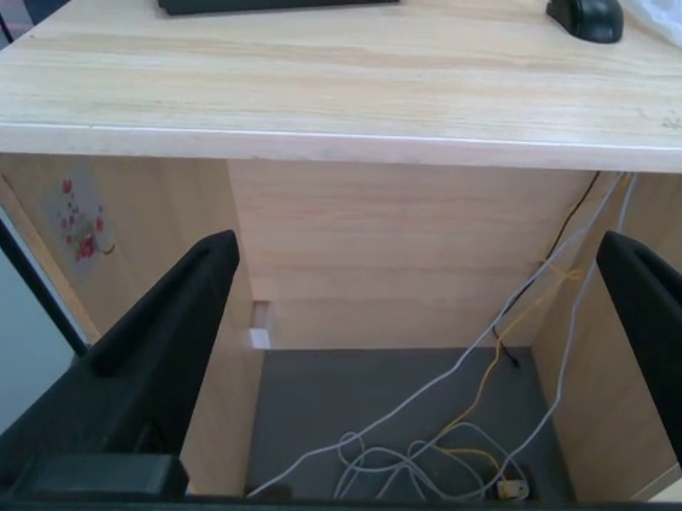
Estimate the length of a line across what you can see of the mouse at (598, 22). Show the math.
True size: about 5.4 cm
Edges: (559, 22), (623, 22)
Apparent size = 623 - 559 = 64 px
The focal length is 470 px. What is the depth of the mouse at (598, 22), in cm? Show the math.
Distance = focal length * true size / apparent size = 470 * 5.4 / 64 = 39.7 cm
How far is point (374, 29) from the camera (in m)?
0.379
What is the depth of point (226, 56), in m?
0.330
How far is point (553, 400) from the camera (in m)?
1.131
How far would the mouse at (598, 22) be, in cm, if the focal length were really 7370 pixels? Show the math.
Distance = focal length * true size / apparent size = 7370 * 5.4 / 64 = 621.8 cm
